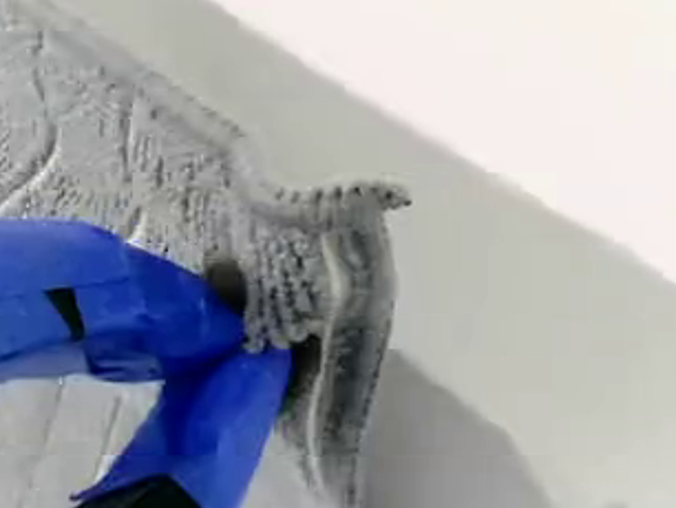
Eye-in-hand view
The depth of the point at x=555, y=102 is 173 mm.
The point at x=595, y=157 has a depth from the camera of 169 mm.
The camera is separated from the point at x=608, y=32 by 166 mm.
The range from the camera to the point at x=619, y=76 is 166 mm.
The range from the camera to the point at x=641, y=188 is 165 mm.
